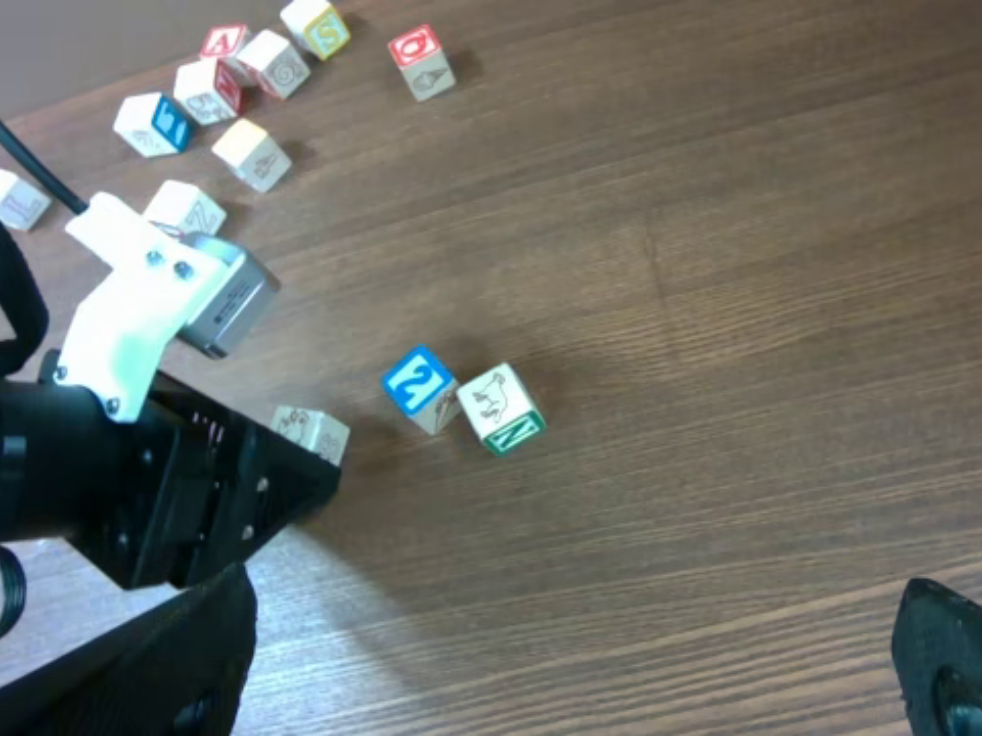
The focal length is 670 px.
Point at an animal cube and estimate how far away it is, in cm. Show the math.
Location: (496, 401)
Opposite edges: (481, 377), (519, 443)
Apparent span = sqrt((519 - 481)**2 + (443 - 377)**2) = 76 px
Actual span ~ 3.8 cm
Distance = focal length * actual span / apparent span = 670 * 3.8 / 76 = 33.5 cm
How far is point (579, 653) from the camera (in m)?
0.30
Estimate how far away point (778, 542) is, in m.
0.30
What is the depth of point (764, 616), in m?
0.29
